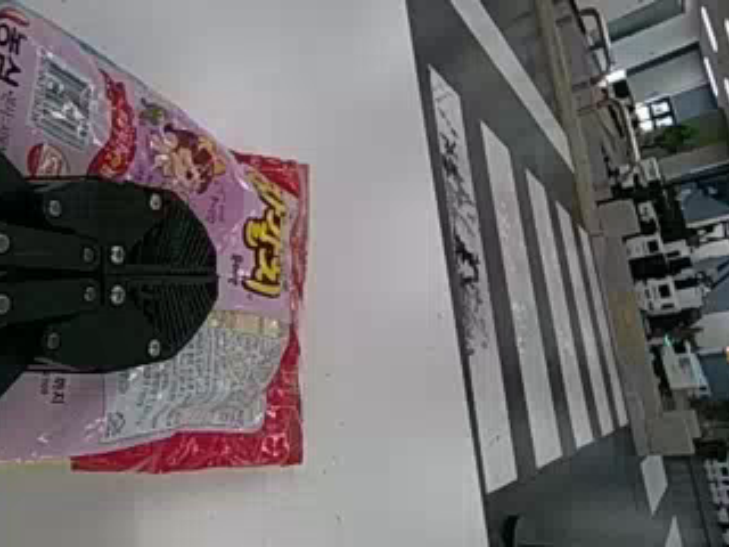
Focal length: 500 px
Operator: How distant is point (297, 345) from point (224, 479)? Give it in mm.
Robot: 84 mm
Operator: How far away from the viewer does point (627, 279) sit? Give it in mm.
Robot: That's 6798 mm.
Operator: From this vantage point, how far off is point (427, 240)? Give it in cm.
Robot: It's about 50.4 cm away.
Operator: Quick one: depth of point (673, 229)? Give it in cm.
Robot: 876.3 cm.
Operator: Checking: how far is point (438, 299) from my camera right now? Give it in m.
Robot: It's 0.491 m away.
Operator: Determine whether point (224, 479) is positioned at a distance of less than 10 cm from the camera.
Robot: No.
